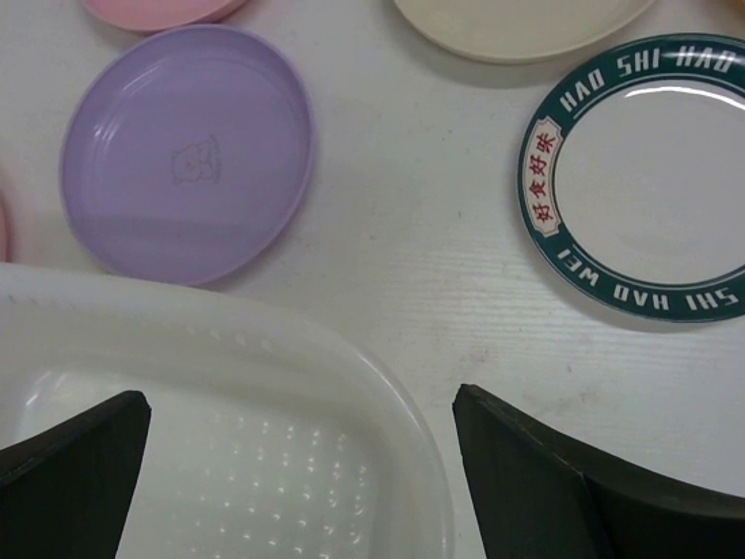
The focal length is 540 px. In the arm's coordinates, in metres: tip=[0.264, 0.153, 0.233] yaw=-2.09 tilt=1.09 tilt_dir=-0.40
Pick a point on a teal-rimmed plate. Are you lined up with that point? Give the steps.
Teal-rimmed plate: pixel (634, 159)
Spot straight below the gripper: (346, 411)
Offset right in the image ≈ 0.164 m
Offset up in the image ≈ 0.159 m
Image right, in the arm's axes = (cos(yaw), sin(yaw)) = (cos(-2.09), sin(-2.09)) = (-0.496, -0.868)
Image up, in the arm's axes = (-sin(yaw), cos(yaw)) = (0.868, -0.496)
Move = offset right × image right + offset up × image up = 0.164 × (-0.496, -0.868) + 0.159 × (0.868, -0.496) = (0.057, -0.221) m
Target = tip + move = (0.264, 0.153) + (0.057, -0.221) = (0.321, -0.068) m
Distance to move = √(0.057² + (-0.221)²) = 0.228 m
Lined up (within 0.02 m)? 0.228 ≥ 0.02, so no
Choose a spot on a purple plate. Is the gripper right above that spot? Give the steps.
Purple plate: pixel (187, 149)
Spot straight below the gripper: (346, 411)
Offset right in the image ≈ -0.141 m
Offset up in the image ≈ 0.205 m
Image right, in the arm's axes = (cos(yaw), sin(yaw)) = (cos(-2.09), sin(-2.09)) = (-0.496, -0.868)
Image up, in the arm's axes = (-sin(yaw), cos(yaw)) = (0.868, -0.496)
Move = offset right × image right + offset up × image up = -0.141 × (-0.496, -0.868) + 0.205 × (0.868, -0.496) = (0.248, 0.021) m
Target = tip + move = (0.264, 0.153) + (0.248, 0.021) = (0.512, 0.174) m
Distance to move = √(0.248² + 0.021²) = 0.249 m
Lined up (within 0.02 m)? 0.249 ≥ 0.02, so no
